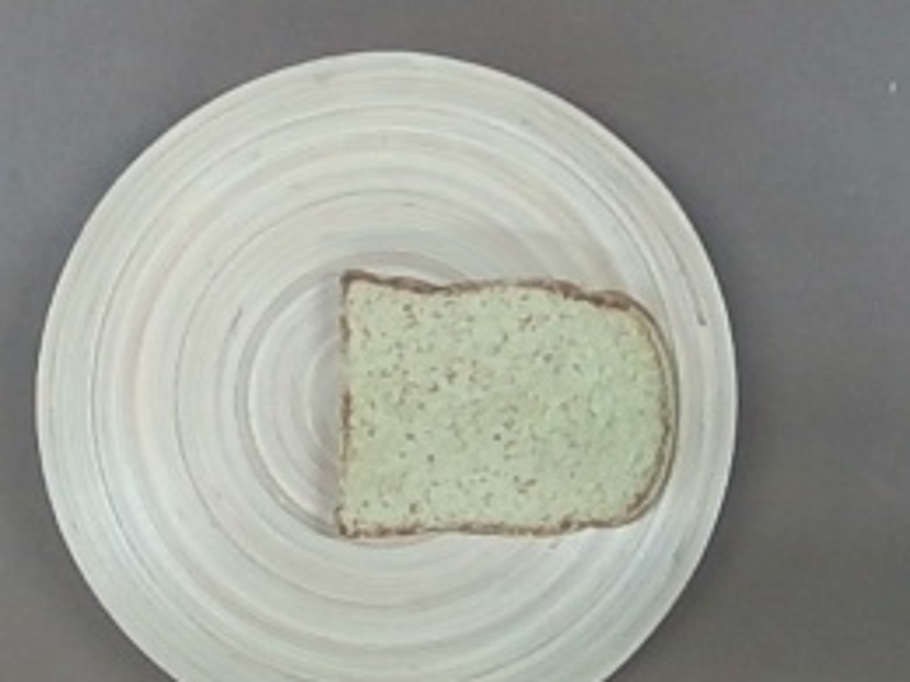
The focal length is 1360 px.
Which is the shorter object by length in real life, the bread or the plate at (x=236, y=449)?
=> bread
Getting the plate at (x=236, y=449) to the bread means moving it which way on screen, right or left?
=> right
